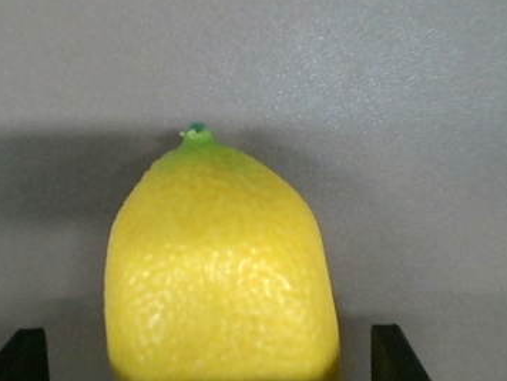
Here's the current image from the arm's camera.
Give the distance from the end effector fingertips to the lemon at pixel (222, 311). Roughly 5.0 centimetres
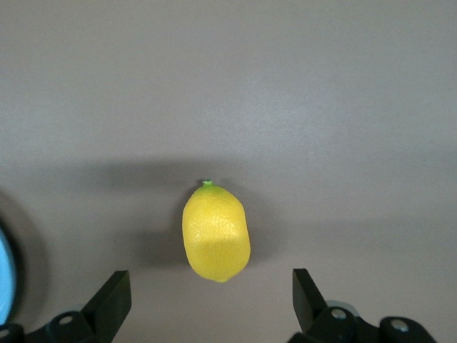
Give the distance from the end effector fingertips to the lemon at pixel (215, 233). Roughly 6.2 centimetres
